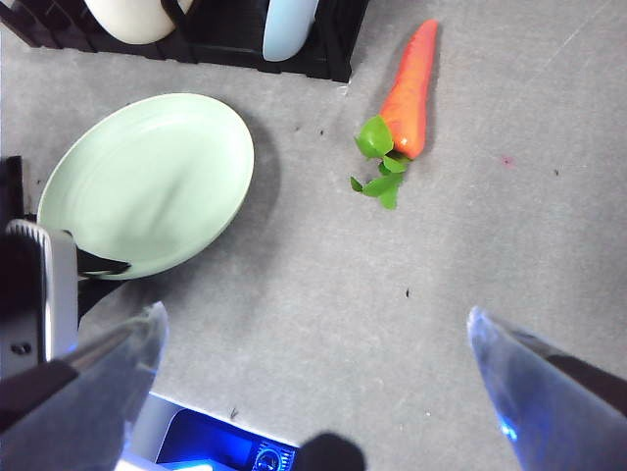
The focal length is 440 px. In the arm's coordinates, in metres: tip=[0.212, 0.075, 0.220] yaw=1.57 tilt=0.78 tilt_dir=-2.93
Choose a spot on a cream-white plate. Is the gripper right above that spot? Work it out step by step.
Cream-white plate: at (132, 20)
Going straight down, the gripper lands at: (374, 376)
Gap right in the image ≈ -0.186 m
Gap up in the image ≈ 0.280 m
Image right, in the arm's axes = (cos(yaw), sin(yaw)) = (cos(1.57), sin(1.57)) = (0.001, 1.000)
Image up, in the arm's axes = (-sin(yaw), cos(yaw)) = (-1.000, 0.001)
Move = gap right * image right + gap up * image up = -0.186 * (0.001, 1.000) + 0.280 * (-1.000, 0.001) = (-0.280, -0.186) m
Goal = tip + move = (0.212, 0.075) + (-0.280, -0.186) = (-0.068, -0.111) m
Length of the move = sqrt((-0.280)^2 + (-0.186)^2) = 0.336 m
Lined up (within 0.02 m)? 0.336 >= 0.02, so no
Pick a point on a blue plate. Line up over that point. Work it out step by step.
Blue plate: at (286, 24)
Going straight down, the gripper lands at: (374, 376)
Gap right in the image ≈ -0.045 m
Gap up in the image ≈ 0.229 m
Image right, in the arm's axes = (cos(yaw), sin(yaw)) = (cos(1.57), sin(1.57)) = (0.001, 1.000)
Image up, in the arm's axes = (-sin(yaw), cos(yaw)) = (-1.000, 0.001)
Move = gap right * image right + gap up * image up = -0.045 * (0.001, 1.000) + 0.229 * (-1.000, 0.001) = (-0.229, -0.045) m
Goal = tip + move = (0.212, 0.075) + (-0.229, -0.045) = (-0.017, 0.030) m
Length of the move = sqrt((-0.229)^2 + (-0.045)^2) = 0.233 m
Lined up already (within 0.02 m)? 0.233 >= 0.02, so no
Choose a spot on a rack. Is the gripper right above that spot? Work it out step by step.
Rack: at (226, 44)
Going straight down, the gripper lands at: (374, 376)
Gap right in the image ≈ -0.130 m
Gap up in the image ≈ 0.307 m
Image right, in the arm's axes = (cos(yaw), sin(yaw)) = (cos(1.57), sin(1.57)) = (0.001, 1.000)
Image up, in the arm's axes = (-sin(yaw), cos(yaw)) = (-1.000, 0.001)
Move = gap right * image right + gap up * image up = -0.130 * (0.001, 1.000) + 0.307 * (-1.000, 0.001) = (-0.307, -0.130) m
Goal = tip + move = (0.212, 0.075) + (-0.307, -0.130) = (-0.095, -0.055) m
Length of the move = sqrt((-0.307)^2 + (-0.130)^2) = 0.333 m
Lined up (within 0.02 m)? 0.333 >= 0.02, so no
